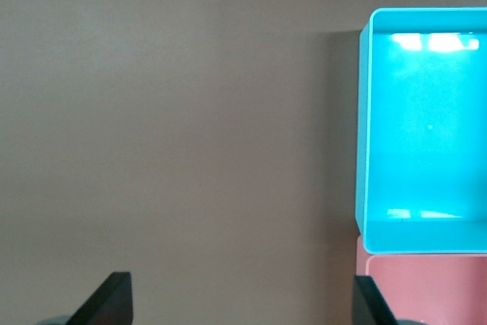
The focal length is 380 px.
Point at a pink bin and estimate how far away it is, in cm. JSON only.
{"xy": [476, 300], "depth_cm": 62.2}
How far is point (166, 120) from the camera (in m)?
0.588
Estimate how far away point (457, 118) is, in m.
0.583
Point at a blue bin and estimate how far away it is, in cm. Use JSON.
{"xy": [459, 81], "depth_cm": 57.5}
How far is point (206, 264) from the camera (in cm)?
62.0
